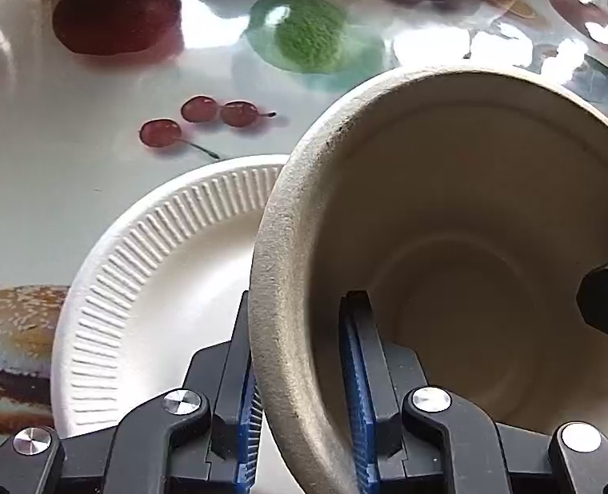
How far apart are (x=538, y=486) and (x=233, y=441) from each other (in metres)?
0.05

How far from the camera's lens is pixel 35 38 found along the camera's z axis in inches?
9.50

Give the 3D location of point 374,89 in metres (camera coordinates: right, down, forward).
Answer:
(0.017, -0.037, 0.110)

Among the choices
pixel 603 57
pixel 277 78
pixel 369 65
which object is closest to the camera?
pixel 277 78

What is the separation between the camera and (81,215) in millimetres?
201

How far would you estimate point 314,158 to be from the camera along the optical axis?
0.329 ft

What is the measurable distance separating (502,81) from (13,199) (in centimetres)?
20.4

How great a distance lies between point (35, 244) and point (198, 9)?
0.18 meters

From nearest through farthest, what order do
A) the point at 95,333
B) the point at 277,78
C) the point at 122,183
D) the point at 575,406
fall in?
the point at 575,406 < the point at 95,333 < the point at 122,183 < the point at 277,78

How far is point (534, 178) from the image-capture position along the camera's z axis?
139 mm

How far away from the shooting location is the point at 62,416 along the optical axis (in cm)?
13.9

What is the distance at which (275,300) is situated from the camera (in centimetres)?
8.8

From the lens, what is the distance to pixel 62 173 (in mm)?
208

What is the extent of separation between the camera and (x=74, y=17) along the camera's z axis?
256mm

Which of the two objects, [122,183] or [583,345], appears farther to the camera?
[122,183]

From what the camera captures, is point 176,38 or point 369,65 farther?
point 369,65

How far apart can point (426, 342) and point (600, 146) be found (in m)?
0.08

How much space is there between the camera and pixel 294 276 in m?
0.09

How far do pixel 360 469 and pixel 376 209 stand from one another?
7.5cm

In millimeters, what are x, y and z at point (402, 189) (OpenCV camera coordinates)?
(28, -16, 136)

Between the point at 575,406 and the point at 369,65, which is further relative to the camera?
the point at 369,65

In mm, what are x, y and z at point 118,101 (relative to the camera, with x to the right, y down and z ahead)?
(-97, -74, 233)

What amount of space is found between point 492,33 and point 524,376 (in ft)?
0.97
